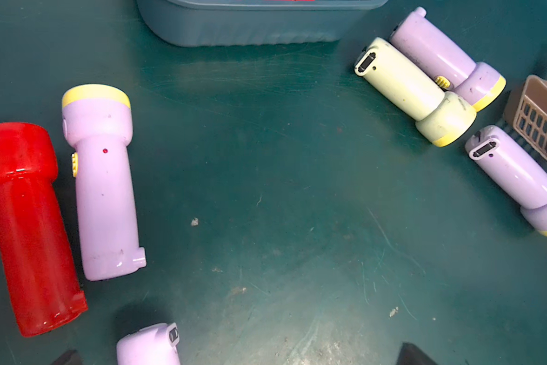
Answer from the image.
Query: Should the TCP slide left or right to align with the loose red flashlight at (24, 226)?
Result: left
Query: Which way to the yellow-ringed lilac flashlight at (102, 183) from the tool tip, left or right?
Result: left
Query: Give me the range from the camera to the yellow-ringed lilac flashlight at (102, 183). Measure in cm.
Result: 19.6
Query: Along the line the hand is pointing, how far ahead of the fingertips does the loose red flashlight at (24, 226) lie, in cm?
Result: 8.3
